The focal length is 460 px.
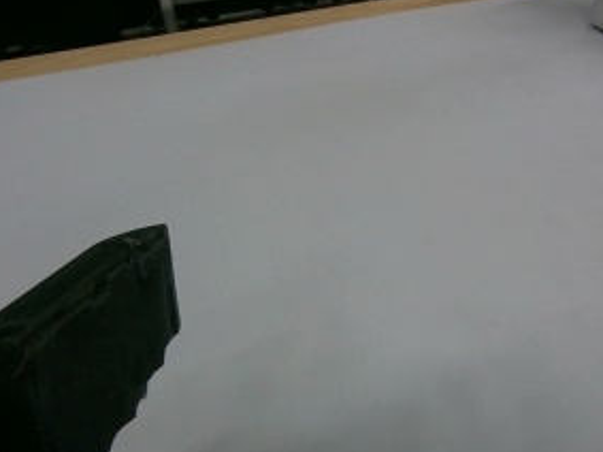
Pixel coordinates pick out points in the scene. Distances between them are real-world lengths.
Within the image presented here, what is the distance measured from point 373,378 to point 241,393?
0.050 meters

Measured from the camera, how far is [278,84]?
35.5cm

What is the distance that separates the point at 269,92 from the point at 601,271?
249 millimetres

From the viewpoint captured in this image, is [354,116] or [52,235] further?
[354,116]

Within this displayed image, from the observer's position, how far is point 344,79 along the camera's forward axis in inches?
13.98

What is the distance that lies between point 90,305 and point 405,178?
0.718ft

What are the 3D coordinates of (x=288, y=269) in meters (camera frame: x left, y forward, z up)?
(0.005, 0.219, -0.020)

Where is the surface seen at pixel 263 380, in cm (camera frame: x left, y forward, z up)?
(1.4, 17.9, -5.9)

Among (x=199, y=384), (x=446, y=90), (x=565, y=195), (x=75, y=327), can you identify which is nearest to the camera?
(x=75, y=327)

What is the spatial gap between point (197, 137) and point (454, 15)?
0.304 meters

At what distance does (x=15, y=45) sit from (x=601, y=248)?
2.032 metres

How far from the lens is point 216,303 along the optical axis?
20.7cm

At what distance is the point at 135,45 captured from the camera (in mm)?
456

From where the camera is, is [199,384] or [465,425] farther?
[199,384]

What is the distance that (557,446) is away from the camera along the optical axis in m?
0.150

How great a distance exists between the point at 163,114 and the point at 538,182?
248 millimetres

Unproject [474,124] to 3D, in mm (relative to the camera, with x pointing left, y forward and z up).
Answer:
(-117, 302, 69)

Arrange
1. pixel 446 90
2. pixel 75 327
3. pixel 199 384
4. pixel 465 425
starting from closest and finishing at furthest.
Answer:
pixel 75 327
pixel 465 425
pixel 199 384
pixel 446 90

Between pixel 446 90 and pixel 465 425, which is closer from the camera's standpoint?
pixel 465 425

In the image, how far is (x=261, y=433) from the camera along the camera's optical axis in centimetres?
16.4

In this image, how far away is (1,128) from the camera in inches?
12.79

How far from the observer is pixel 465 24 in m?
0.432

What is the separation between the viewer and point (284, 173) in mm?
272
